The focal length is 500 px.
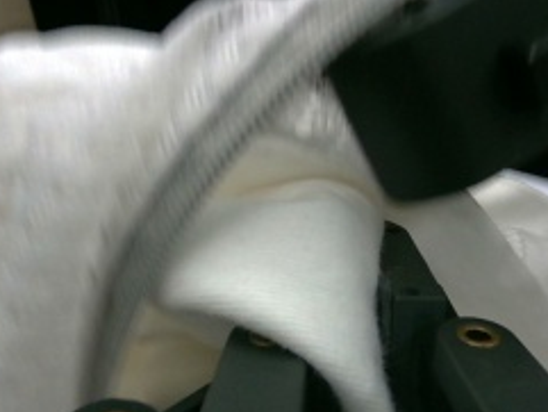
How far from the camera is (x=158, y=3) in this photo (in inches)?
52.57

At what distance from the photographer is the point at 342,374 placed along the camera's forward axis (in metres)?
0.067

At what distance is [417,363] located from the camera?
76 millimetres

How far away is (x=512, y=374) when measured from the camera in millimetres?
59

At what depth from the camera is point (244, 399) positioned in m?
0.059

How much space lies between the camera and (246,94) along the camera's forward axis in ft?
0.260

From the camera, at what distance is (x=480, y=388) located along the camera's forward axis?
56 mm

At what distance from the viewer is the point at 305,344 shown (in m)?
0.067

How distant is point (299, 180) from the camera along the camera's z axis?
3.48 inches
